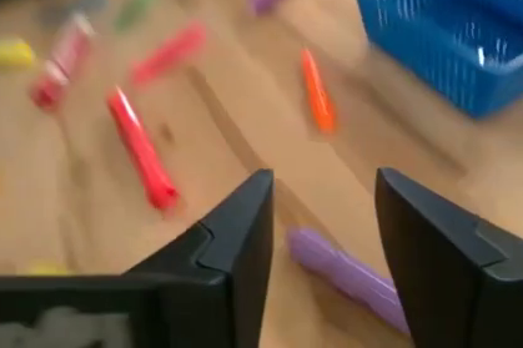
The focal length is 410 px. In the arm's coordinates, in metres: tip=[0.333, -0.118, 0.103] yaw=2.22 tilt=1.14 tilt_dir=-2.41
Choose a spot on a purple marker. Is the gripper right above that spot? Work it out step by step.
Purple marker: pixel (348, 272)
Going straight down, the gripper lands at: (358, 331)
Error right in the picture ≈ -0.001 m
Error up in the picture ≈ 0.026 m
Picture right, in the arm's axes = (cos(yaw), sin(yaw)) = (cos(2.22), sin(2.22)) = (-0.605, 0.797)
Picture up, in the arm's axes = (-sin(yaw), cos(yaw)) = (-0.797, -0.605)
Move = error right * picture right + error up * picture up = -0.001 * (-0.605, 0.797) + 0.026 * (-0.797, -0.605) = (-0.020, -0.017) m
New position = tip + move = (0.333, -0.118) + (-0.020, -0.017) = (0.313, -0.135) m
Distance to move = sqrt((-0.020)^2 + (-0.017)^2) = 0.026 m
Lined up (within 0.02 m)? 0.026 >= 0.02, so no
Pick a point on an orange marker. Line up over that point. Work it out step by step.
Orange marker: pixel (318, 97)
Going straight down, the gripper lands at: (358, 331)
Error right in the picture ≈ -0.011 m
Error up in the picture ≈ 0.159 m
Picture right, in the arm's axes = (cos(yaw), sin(yaw)) = (cos(2.22), sin(2.22)) = (-0.605, 0.797)
Picture up, in the arm's axes = (-sin(yaw), cos(yaw)) = (-0.797, -0.605)
Move = error right * picture right + error up * picture up = -0.011 * (-0.605, 0.797) + 0.159 * (-0.797, -0.605) = (-0.120, -0.105) m
New position = tip + move = (0.333, -0.118) + (-0.120, -0.105) = (0.213, -0.223) m
Distance to move = sqrt((-0.120)^2 + (-0.105)^2) = 0.159 m
Lined up to begin with (within 0.02 m)? 0.159 >= 0.02, so no
